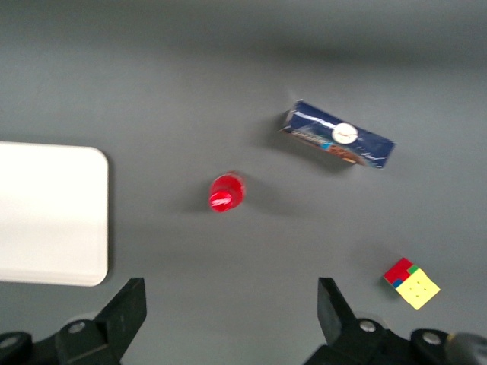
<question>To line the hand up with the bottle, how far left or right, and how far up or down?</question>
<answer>Left by 18 mm, then up by 13 mm.</answer>
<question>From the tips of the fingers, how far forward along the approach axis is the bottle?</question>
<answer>241 mm.</answer>
